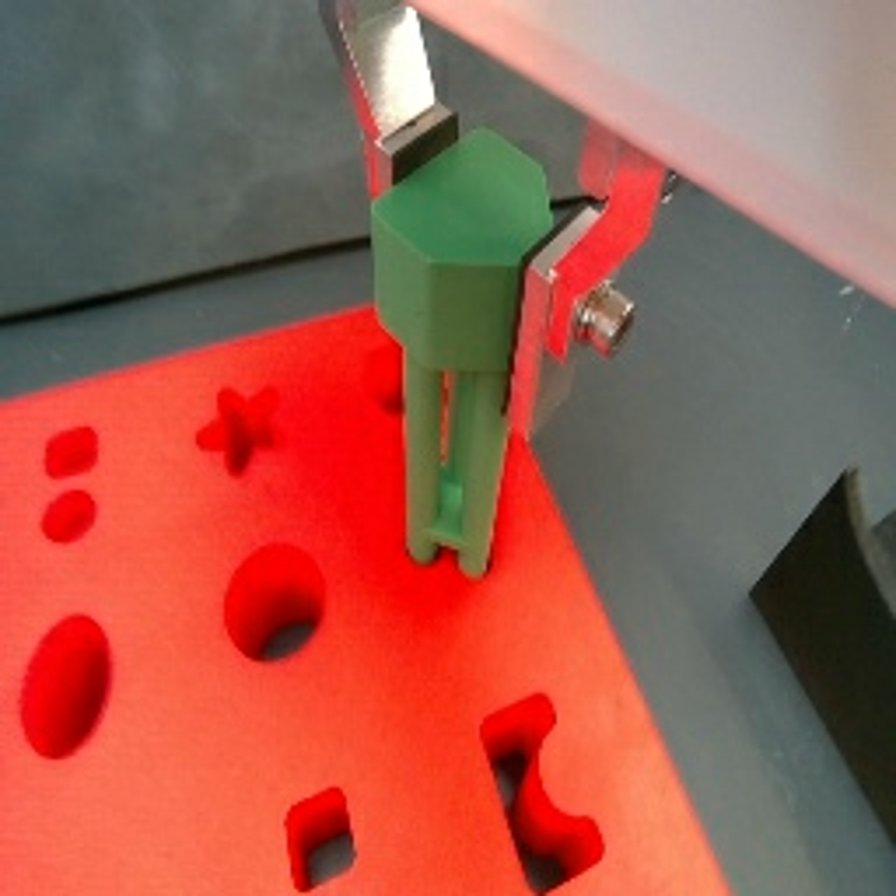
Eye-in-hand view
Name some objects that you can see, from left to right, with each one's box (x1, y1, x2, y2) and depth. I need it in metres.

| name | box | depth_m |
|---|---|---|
| red board with holes | [0, 312, 724, 896] | 0.184 |
| black plastic part | [752, 472, 896, 844] | 0.224 |

